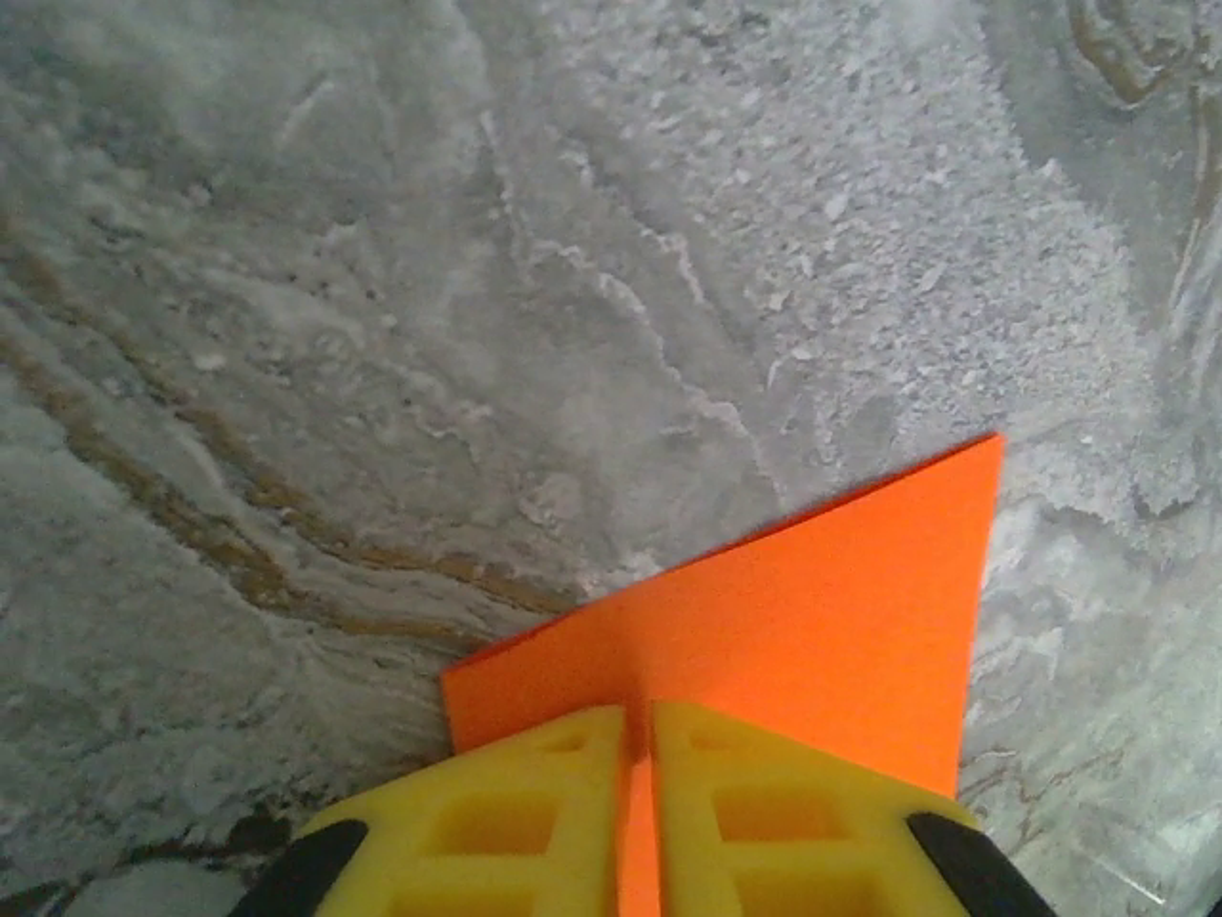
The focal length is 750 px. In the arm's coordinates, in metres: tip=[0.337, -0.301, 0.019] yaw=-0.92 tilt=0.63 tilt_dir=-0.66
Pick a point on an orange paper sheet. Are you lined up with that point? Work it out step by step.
Orange paper sheet: pixel (825, 629)
Spot straight below the gripper: (626, 737)
Gap right in the image ≈ 0.035 m
Gap up in the image ≈ 0.003 m
Image right, in the arm's axes = (cos(yaw), sin(yaw)) = (cos(-0.92), sin(-0.92)) = (0.606, -0.796)
Image up, in the arm's axes = (-sin(yaw), cos(yaw)) = (0.796, 0.606)
Move = gap right · image right + gap up · image up = 0.035 · (0.606, -0.796) + 0.003 · (0.796, 0.606) = (0.024, -0.026) m
Goal = tip + move = (0.337, -0.301) + (0.024, -0.026) = (0.361, -0.327) m
Distance to move = √(0.024² + (-0.026)²) = 0.035 m
Lined up (within 0.02 m)? 0.035 ≥ 0.02, so no
